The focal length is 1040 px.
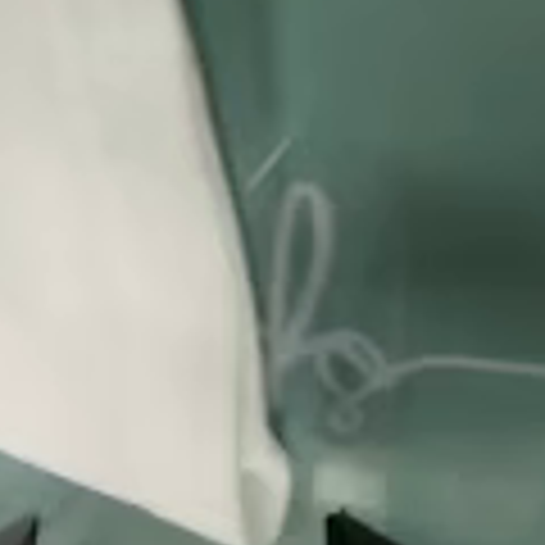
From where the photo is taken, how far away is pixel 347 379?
0.589 feet

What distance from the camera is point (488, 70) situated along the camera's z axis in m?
0.133

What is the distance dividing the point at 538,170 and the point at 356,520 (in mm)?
80

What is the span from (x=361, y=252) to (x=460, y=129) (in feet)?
0.091

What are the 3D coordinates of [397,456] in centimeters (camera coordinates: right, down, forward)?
(2.2, 3.3, 18.7)

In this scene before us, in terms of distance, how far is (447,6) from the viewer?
130 mm

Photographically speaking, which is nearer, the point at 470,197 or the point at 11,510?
the point at 470,197

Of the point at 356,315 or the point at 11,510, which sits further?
the point at 11,510

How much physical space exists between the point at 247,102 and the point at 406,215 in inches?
1.10

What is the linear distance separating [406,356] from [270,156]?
0.040m

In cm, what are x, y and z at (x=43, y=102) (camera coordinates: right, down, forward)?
(-3.6, -2.7, 16.2)

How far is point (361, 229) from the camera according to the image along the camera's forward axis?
0.515ft

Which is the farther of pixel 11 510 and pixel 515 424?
pixel 11 510

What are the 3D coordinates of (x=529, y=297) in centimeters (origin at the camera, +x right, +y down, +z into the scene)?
(3.6, 0.4, 15.2)

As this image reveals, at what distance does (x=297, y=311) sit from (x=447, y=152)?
4.3cm

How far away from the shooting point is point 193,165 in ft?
0.517

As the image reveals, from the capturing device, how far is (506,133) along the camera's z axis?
0.450 ft

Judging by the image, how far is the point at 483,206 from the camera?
146mm

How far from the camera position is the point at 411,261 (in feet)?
0.515

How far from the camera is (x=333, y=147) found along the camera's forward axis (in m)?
0.149

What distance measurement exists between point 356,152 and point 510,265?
27 millimetres
